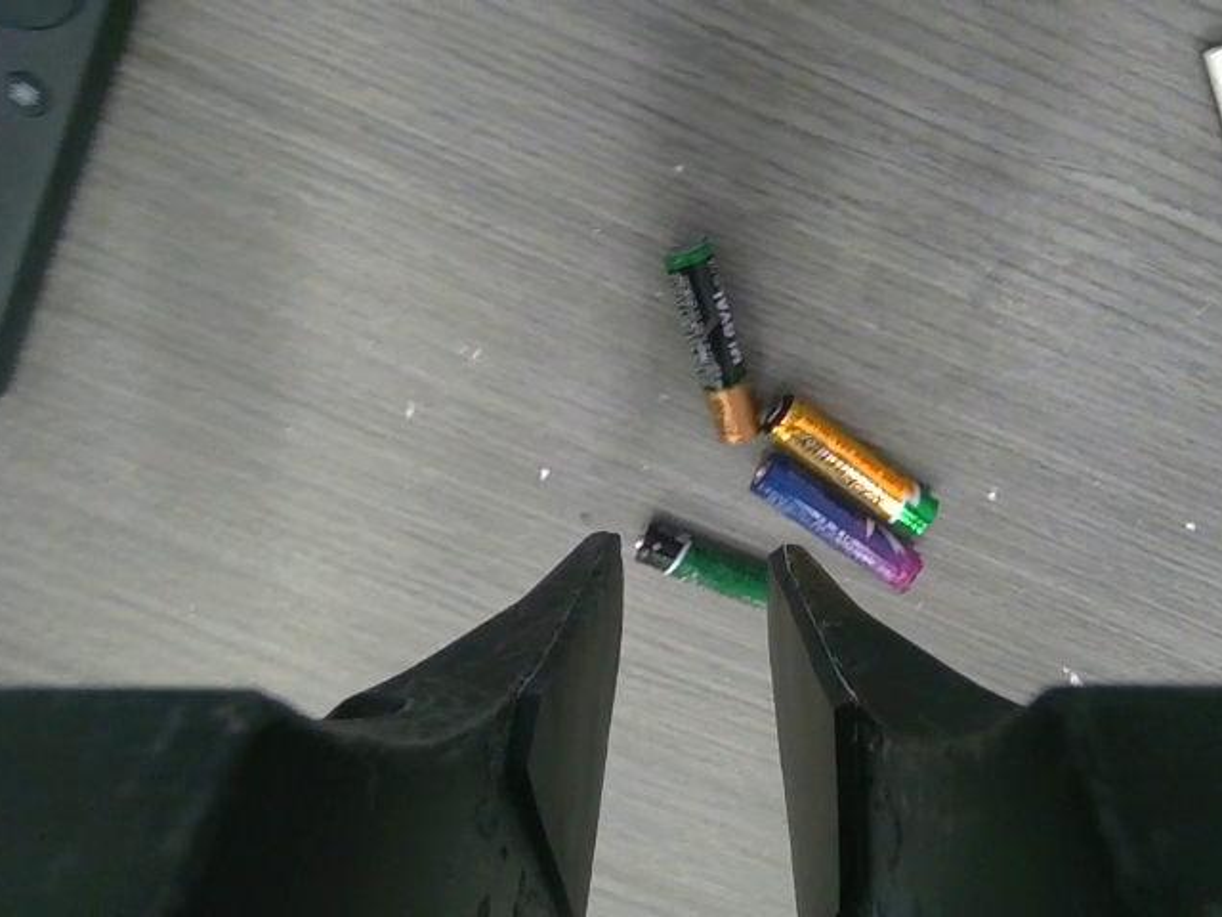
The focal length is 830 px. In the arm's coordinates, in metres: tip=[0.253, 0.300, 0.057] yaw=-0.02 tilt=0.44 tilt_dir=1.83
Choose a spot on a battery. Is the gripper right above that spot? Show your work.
Battery: pixel (690, 262)
Going straight down, the gripper lands at: (722, 447)
Offset right in the picture: about -0.006 m
Offset up in the picture: about 0.044 m
Picture right, in the arm's axes = (cos(yaw), sin(yaw)) = (cos(-0.02), sin(-0.02)) = (1.000, -0.020)
Picture up, in the arm's axes = (-sin(yaw), cos(yaw)) = (0.020, 1.000)
Move = offset right * picture right + offset up * picture up = -0.006 * (1.000, -0.020) + 0.044 * (0.020, 1.000) = (-0.005, 0.044) m
Target = tip + move = (0.253, 0.300) + (-0.005, 0.044) = (0.248, 0.344) m
Length of the move = sqrt((-0.005)^2 + 0.044^2) = 0.044 m
Lined up (within 0.02 m)? 0.044 >= 0.02, so no
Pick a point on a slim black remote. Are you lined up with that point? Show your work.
Slim black remote: pixel (4, 62)
Going straight down, the gripper lands at: (722, 447)
Offset right in the picture: about -0.136 m
Offset up in the picture: about 0.079 m
Picture right, in the arm's axes = (cos(yaw), sin(yaw)) = (cos(-0.02), sin(-0.02)) = (1.000, -0.020)
Picture up, in the arm's axes = (-sin(yaw), cos(yaw)) = (0.020, 1.000)
Move = offset right * picture right + offset up * picture up = -0.136 * (1.000, -0.020) + 0.079 * (0.020, 1.000) = (-0.134, 0.082) m
Target = tip + move = (0.253, 0.300) + (-0.134, 0.082) = (0.119, 0.382) m
Length of the move = sqrt((-0.134)^2 + 0.082^2) = 0.157 m
Lined up (within 0.02 m)? 0.157 >= 0.02, so no
